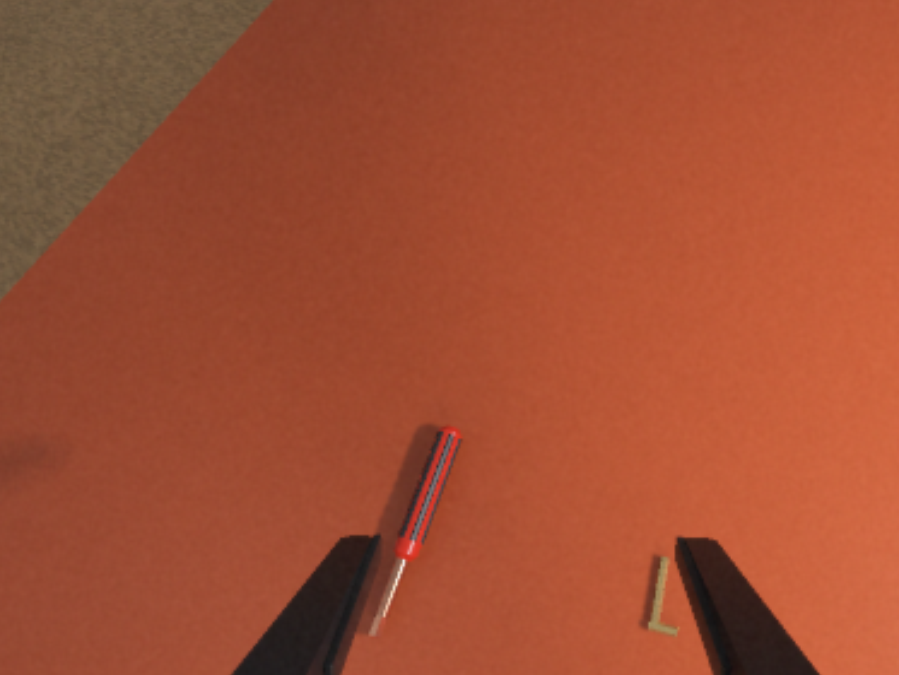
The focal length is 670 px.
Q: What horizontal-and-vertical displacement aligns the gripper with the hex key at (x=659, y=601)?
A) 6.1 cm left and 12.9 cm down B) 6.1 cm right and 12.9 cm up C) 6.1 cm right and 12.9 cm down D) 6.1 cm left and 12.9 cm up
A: C
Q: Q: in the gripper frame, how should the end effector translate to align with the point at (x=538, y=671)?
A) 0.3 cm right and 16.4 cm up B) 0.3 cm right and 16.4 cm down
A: B
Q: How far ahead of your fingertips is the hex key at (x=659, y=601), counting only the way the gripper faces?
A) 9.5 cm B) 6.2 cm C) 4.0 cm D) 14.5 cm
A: D
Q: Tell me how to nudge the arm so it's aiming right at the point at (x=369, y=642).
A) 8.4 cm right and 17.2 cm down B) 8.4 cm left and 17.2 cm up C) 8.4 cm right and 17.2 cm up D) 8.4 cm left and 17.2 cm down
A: D
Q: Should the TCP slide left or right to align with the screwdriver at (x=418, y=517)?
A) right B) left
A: B
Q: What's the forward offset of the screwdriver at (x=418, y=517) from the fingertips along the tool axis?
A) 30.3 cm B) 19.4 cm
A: B
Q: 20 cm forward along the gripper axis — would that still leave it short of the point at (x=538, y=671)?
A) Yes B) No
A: B
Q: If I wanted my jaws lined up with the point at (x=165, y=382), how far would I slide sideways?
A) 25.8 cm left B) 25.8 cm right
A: A
